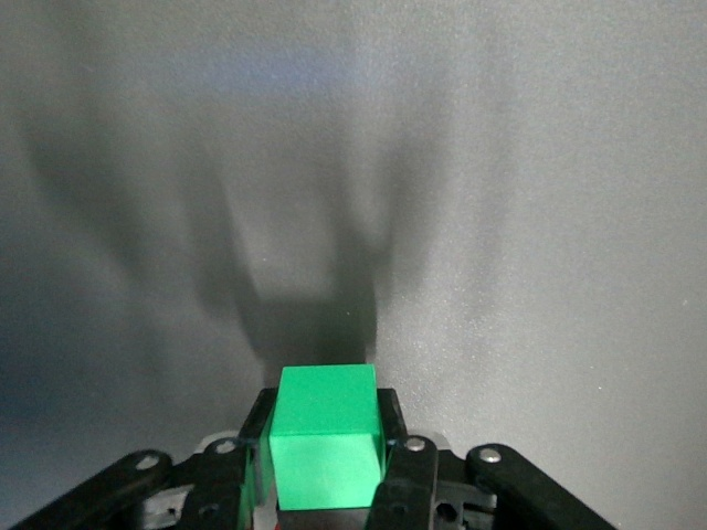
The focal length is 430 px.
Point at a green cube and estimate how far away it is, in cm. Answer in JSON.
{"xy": [325, 433], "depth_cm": 13.1}
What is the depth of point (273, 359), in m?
0.181
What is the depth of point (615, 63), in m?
0.136
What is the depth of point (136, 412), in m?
0.192
